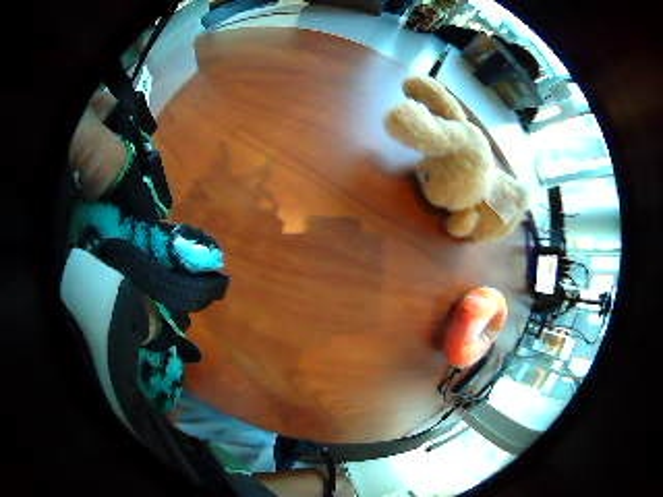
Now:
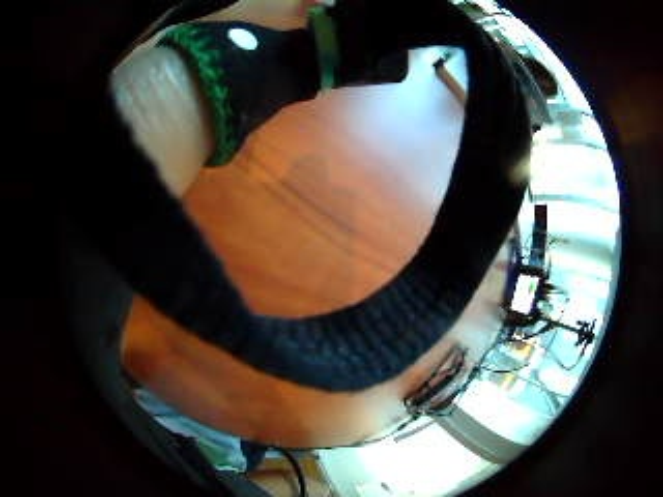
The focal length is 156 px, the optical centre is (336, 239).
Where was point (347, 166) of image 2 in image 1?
[372, 175]
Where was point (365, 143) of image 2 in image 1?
[382, 159]
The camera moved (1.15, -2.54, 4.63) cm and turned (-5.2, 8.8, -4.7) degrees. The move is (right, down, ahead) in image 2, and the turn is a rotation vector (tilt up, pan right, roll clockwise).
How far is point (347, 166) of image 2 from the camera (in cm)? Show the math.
Match in image 1: (372, 175)
Lens distortion: small
Without the rotation = (372, 175) rotated by (5.2, -8.8, 4.7) degrees = (354, 162)
Parallax in x = 354 - 347 = 7 px, too small to triangulate
Depth by eye ~ 9.1 cm
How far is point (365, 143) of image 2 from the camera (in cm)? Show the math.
Match in image 1: (382, 159)
Lens distortion: too large to triangulate
Depth by eye ~ 9.4 cm
